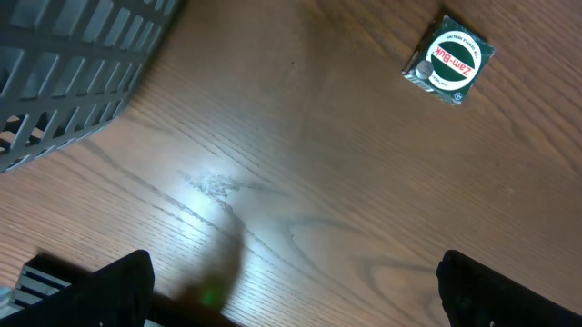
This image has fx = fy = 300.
<question>How far apart, point to point, are the grey basket at (77, 44) and the green tin at (451, 55), in inches?</question>
<answer>~11.9 inches.</answer>
<question>Would a 5 inches slot accommodate the green tin widthwise? Reply YES or NO.</question>
<answer>YES.</answer>
<question>Between the green tin and the grey basket, which is nearer the lens?</question>
<answer>The grey basket.</answer>
